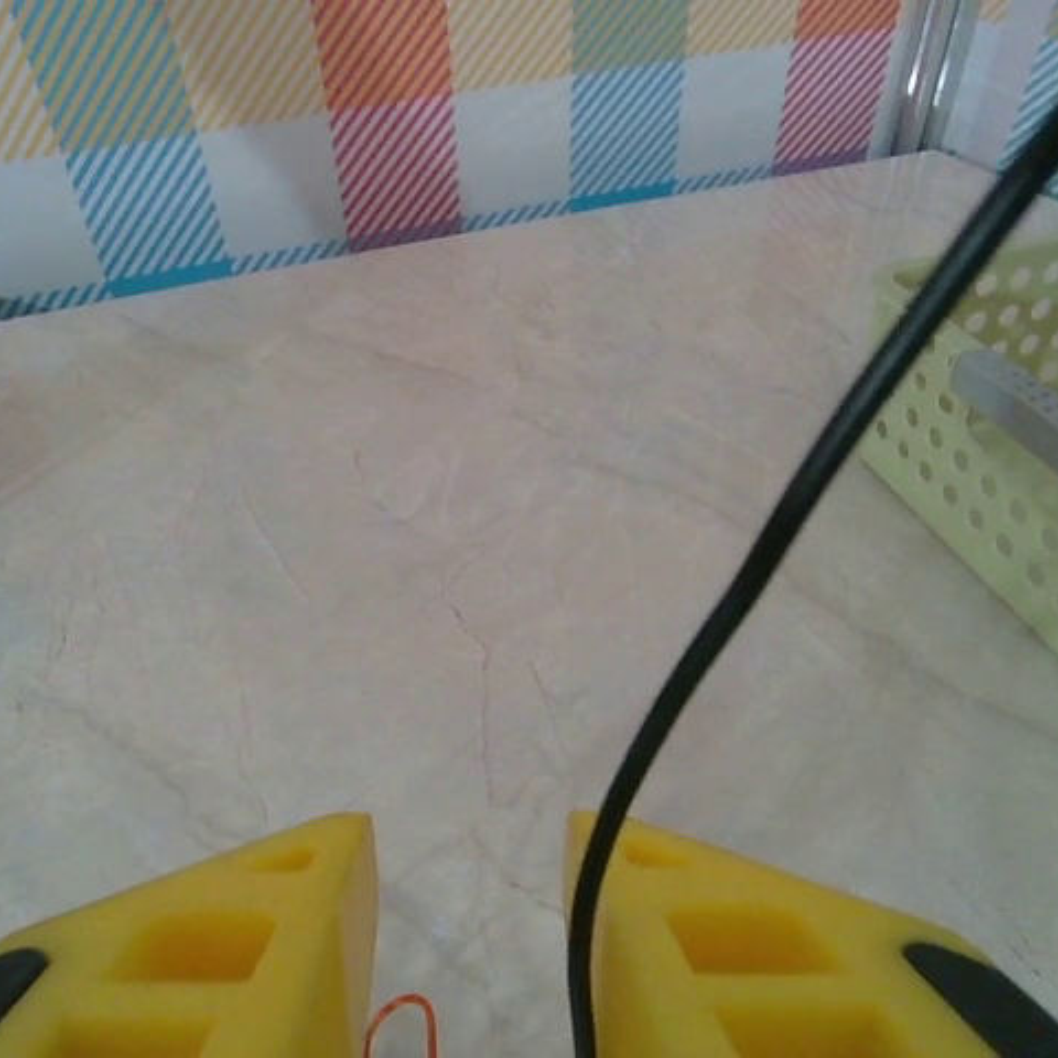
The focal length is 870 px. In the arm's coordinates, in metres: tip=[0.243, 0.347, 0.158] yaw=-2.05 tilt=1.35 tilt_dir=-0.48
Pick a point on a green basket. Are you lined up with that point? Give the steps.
Green basket: pixel (1048, 486)
Spot straight below the gripper: below the picture
Gap right in the picture: about 0.178 m
Gap up in the picture: about 0.163 m
Picture right, in the arm's axes = (cos(yaw), sin(yaw)) = (cos(-2.05), sin(-2.05)) = (-0.461, -0.887)
Picture up, in the arm's axes = (-sin(yaw), cos(yaw)) = (0.887, -0.461)
Move = gap right * picture right + gap up * picture up = 0.178 * (-0.461, -0.887) + 0.163 * (0.887, -0.461) = (0.063, -0.233) m
Target = tip + move = (0.243, 0.347) + (0.063, -0.233) = (0.306, 0.114) m
Distance to move = sqrt(0.063^2 + (-0.233)^2) = 0.241 m
Lined up (within 0.02 m)? 0.241 >= 0.02, so no
